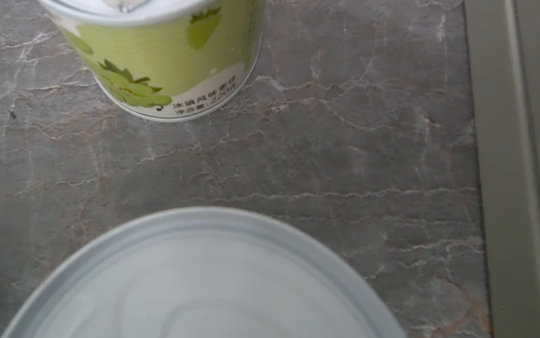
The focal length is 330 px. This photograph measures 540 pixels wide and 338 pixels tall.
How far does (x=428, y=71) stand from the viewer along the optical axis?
147mm

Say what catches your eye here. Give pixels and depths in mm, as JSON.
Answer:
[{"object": "veined dark grey floor", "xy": [25, 152], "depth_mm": 117}]

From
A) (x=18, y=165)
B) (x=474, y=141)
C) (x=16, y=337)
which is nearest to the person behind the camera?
(x=16, y=337)

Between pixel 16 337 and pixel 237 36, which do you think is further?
pixel 237 36

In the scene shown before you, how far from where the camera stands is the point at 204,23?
79mm

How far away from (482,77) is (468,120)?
1.5 centimetres

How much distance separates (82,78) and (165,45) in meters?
0.069

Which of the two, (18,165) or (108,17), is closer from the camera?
(108,17)

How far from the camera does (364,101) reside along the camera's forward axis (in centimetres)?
14.1

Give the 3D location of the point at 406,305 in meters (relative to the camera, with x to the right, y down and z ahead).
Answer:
(0.044, 0.043, 0.128)

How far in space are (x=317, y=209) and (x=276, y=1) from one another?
84 mm

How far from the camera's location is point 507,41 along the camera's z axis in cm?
12.7

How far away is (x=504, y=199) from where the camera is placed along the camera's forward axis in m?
0.126

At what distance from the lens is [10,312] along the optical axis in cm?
10.6

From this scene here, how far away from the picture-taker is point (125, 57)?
0.274ft

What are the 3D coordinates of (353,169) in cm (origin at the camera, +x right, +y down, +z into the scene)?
(3.0, 0.0, 13.5)

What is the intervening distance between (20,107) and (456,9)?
0.186 metres

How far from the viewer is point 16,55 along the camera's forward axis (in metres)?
0.123
